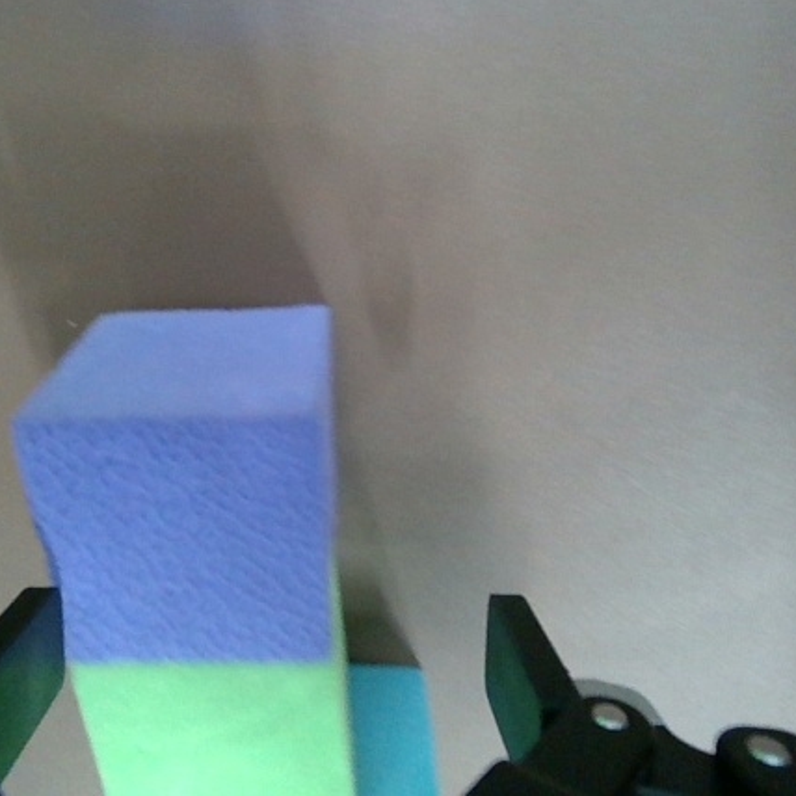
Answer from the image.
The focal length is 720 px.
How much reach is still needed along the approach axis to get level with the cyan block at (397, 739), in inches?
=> 2.4 inches.
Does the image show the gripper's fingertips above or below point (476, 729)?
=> Above.
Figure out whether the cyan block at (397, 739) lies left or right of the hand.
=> Right.
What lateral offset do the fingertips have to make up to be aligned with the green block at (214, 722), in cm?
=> Left: 1.4 centimetres.
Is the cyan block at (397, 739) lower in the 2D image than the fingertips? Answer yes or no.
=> Yes.
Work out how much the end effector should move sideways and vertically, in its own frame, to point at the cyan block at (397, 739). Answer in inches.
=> Right: 1.4 inches, then down: 2.6 inches.
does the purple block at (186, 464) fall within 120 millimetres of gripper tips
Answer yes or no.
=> Yes.
